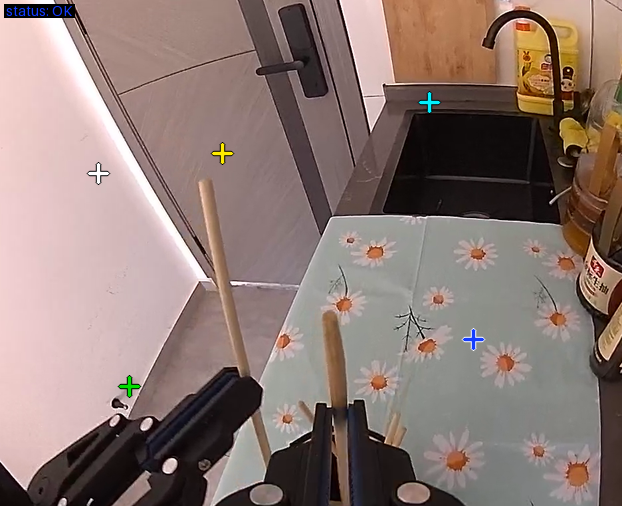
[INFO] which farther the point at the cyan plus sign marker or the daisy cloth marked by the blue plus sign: the point at the cyan plus sign marker
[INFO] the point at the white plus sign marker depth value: 1.38 metres
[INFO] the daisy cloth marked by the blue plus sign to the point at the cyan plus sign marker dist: 0.70 metres
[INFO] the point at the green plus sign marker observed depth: 1.54 metres
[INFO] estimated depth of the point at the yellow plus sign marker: 1.38 metres
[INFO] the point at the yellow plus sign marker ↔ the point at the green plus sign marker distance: 1.02 metres
